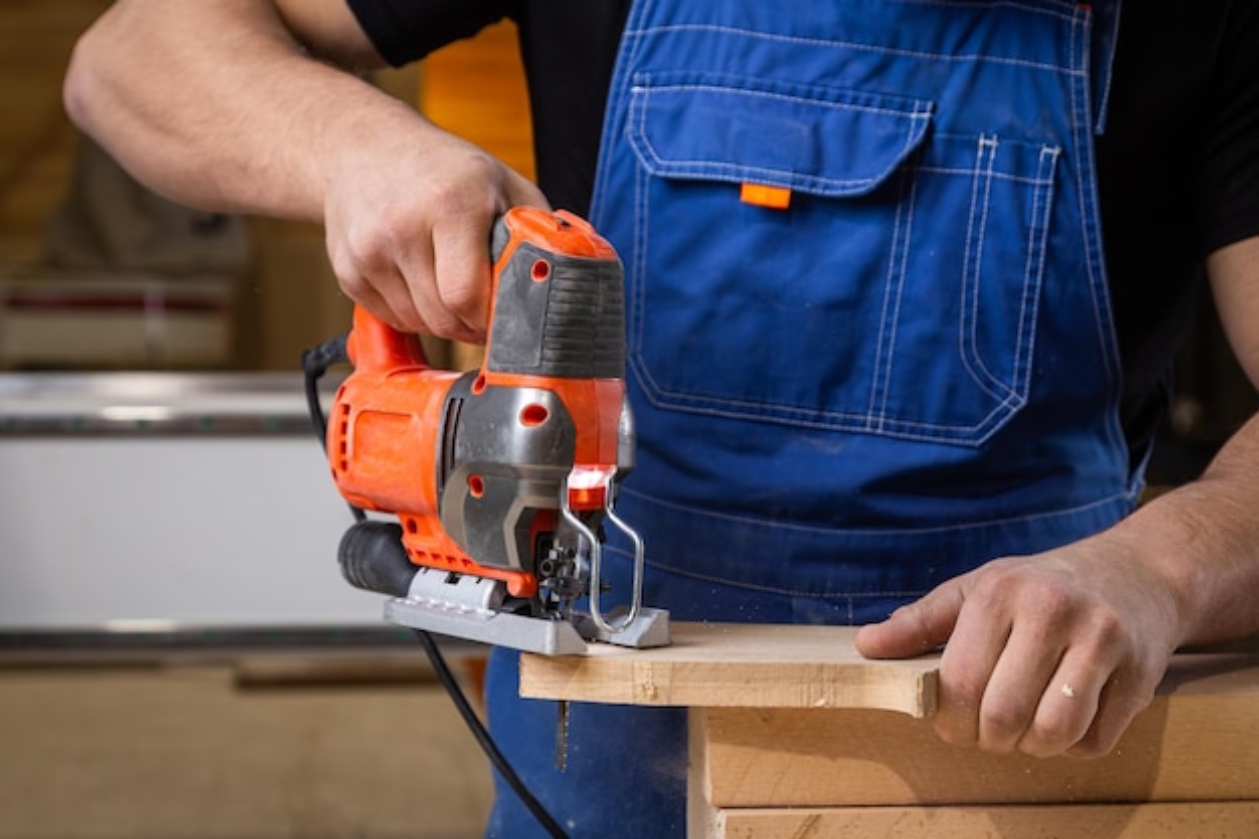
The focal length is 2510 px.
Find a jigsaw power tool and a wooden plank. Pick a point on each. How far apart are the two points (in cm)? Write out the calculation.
Jigsaw power tool: pixel (499, 457), depth ≈ 114.5 cm
Wooden plank: pixel (739, 673), depth ≈ 110.7 cm
Gap across the image ≈ 14.3 cm
Depth gap = 114.5 - 110.7 = 3.8 cm
Straight-line distance = √(gap across the image² + depth gap²) = √(14.3² + 3.8²) = 14.8 cm
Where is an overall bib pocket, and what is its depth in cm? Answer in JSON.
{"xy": [847, 286], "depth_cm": 129.2}
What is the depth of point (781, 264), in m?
1.295
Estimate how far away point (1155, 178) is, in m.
1.354
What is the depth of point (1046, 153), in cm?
129.9
